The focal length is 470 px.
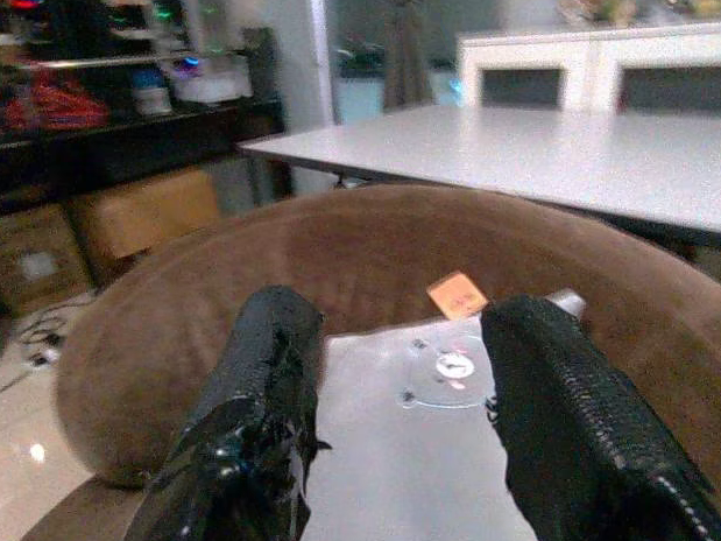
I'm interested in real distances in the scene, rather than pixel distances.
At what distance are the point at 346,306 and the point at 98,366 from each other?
32.3 cm

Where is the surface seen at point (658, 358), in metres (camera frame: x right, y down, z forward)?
(0.243, 0.072, 0.380)

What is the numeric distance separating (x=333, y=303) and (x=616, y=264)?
32.6 centimetres

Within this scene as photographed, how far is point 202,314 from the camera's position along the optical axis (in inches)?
24.86

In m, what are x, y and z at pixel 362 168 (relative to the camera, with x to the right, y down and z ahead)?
(0.003, -0.172, 0.796)

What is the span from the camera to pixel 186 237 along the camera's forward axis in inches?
26.83

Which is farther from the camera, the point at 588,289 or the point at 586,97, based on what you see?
the point at 586,97

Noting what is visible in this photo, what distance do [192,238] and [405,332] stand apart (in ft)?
1.218

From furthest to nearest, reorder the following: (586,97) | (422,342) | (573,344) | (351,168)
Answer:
(586,97), (351,168), (422,342), (573,344)

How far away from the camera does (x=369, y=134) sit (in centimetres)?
102.7

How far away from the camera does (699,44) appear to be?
0.924 m

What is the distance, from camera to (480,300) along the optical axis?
478 mm

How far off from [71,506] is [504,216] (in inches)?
26.79

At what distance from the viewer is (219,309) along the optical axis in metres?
0.636

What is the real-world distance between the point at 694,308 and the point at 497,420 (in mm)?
393

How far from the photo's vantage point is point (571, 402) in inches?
2.53

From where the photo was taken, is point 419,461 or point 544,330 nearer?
point 544,330

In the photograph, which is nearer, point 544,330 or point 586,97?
point 544,330

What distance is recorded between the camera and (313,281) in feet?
2.046

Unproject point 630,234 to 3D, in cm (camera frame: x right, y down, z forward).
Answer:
(30.1, -4.0, 52.1)

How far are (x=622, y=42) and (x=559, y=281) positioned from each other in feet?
2.798

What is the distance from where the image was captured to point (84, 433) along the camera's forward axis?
601mm

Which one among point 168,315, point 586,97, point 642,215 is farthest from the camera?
point 586,97
